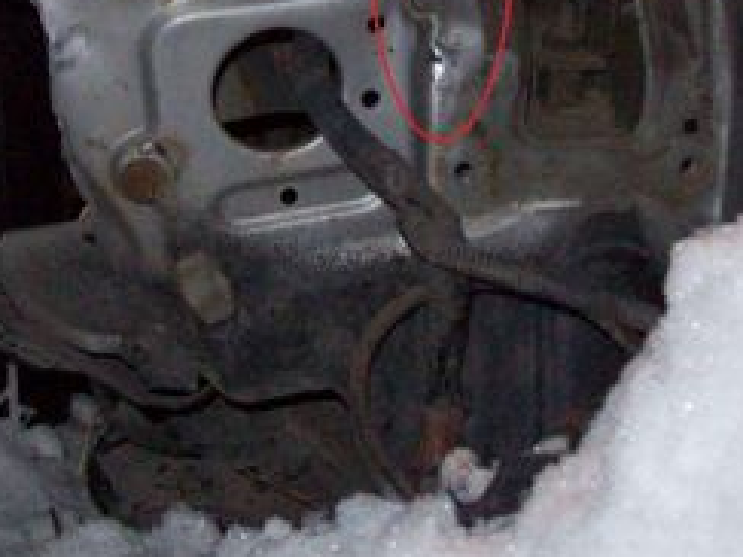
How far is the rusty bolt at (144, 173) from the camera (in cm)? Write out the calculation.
Edge pixels: (146, 141), (145, 205)
Physical size ≈ 2.8 cm
Apparent size = sqrt((146 - 145)^2 + (205 - 141)^2) = 64 px
Focal length ≈ 2020 px
Distance = focal length * physical size / apparent size = 2020 * 2.8 / 64 = 88.4 cm
